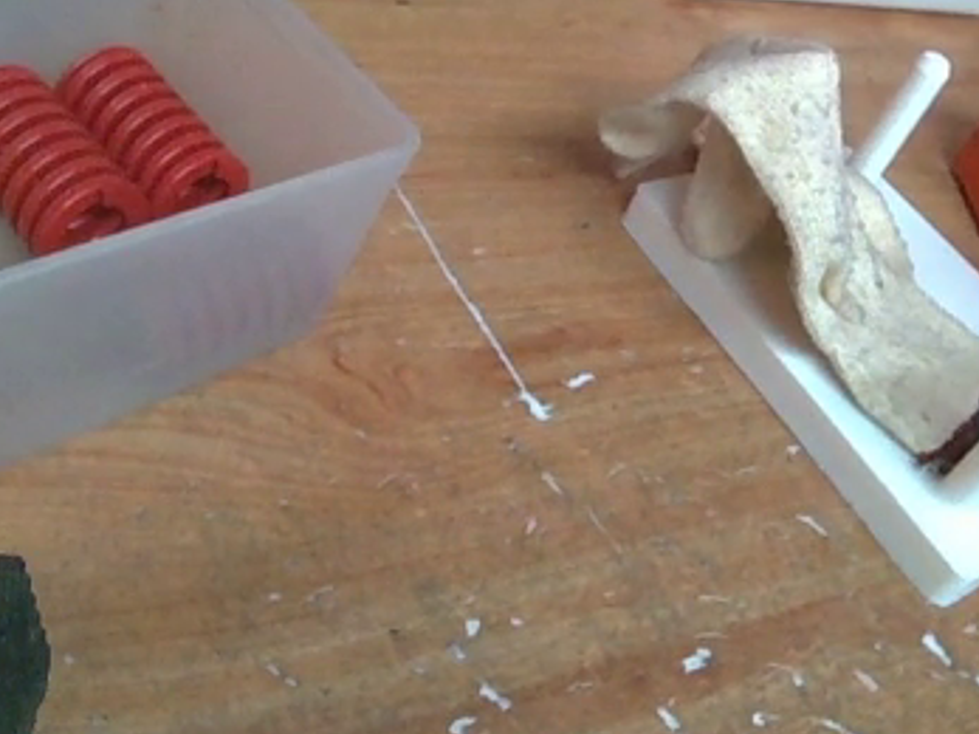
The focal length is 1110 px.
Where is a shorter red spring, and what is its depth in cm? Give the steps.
Position in the image: (119, 97)
Edges: (121, 162), (184, 105)
Size in pixels = sqrt((184 - 121)^2 + (162 - 105)^2) = 85 px
Real size: about 2.3 cm
Distance = focal length * real size / size in pixels = 1110 * 2.3 / 85 = 30.0 cm
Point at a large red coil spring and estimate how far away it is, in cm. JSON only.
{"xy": [7, 125], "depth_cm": 26.8}
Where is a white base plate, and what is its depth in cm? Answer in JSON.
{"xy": [952, 543], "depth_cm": 30.1}
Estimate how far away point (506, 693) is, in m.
0.242
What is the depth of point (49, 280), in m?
0.194
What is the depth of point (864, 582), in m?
0.300
